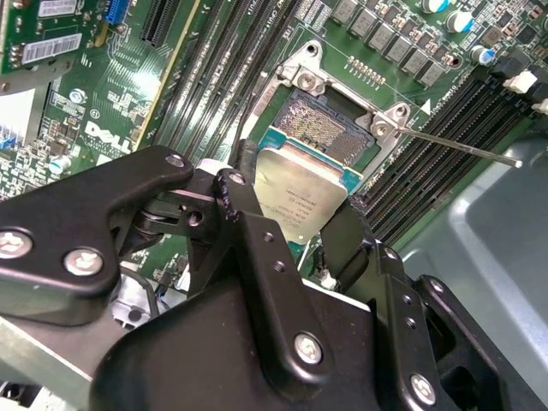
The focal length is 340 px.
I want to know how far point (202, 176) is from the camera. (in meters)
0.113 m.
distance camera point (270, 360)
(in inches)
2.3 in.
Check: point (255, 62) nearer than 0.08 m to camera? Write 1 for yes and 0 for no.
0
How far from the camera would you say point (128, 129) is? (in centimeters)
18.8 cm.
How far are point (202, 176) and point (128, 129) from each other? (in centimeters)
9.9 cm.
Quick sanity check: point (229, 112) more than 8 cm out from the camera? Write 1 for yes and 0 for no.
1
